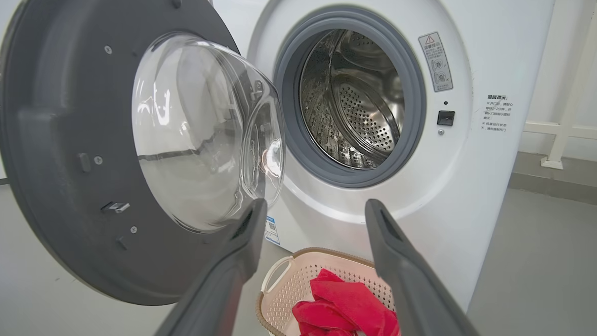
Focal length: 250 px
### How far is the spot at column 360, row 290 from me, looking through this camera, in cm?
51.1cm

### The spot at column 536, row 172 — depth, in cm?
85.6cm

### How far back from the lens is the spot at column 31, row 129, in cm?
17.0cm

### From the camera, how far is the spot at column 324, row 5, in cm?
39.7cm

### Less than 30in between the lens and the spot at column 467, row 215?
yes

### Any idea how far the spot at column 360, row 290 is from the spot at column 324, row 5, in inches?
21.3in

